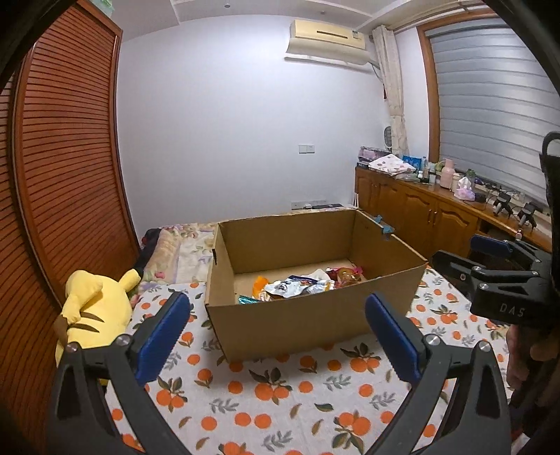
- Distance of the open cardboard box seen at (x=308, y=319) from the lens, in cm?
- 23.9 cm.
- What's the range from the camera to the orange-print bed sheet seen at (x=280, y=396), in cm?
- 21.4 cm.
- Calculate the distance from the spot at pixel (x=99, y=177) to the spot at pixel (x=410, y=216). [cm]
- 207.2 cm.
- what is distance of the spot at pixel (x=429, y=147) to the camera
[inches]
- 59.4 in.
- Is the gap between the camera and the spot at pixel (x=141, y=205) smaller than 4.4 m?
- Yes.
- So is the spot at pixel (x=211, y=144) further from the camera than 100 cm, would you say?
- Yes.
